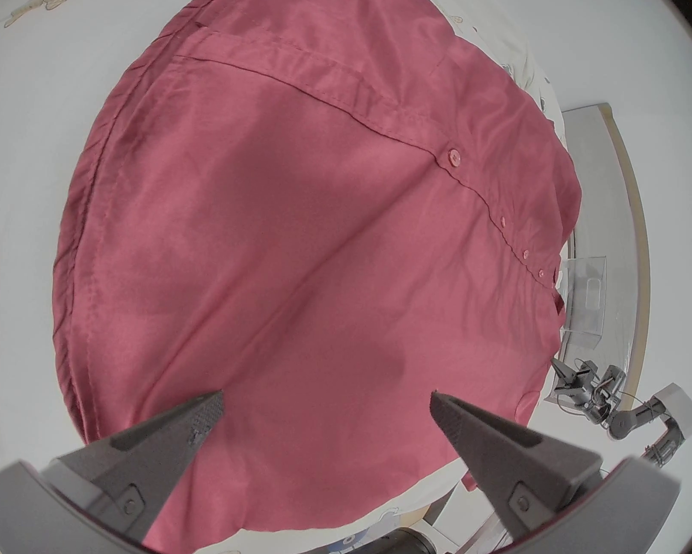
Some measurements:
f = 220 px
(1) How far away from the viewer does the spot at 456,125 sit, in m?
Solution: approx. 0.143 m
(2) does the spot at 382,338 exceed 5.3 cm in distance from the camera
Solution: yes
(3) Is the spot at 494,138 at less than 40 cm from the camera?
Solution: yes
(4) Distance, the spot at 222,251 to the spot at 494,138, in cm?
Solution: approx. 25.3 cm
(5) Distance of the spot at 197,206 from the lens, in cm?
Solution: approx. 6.3 cm
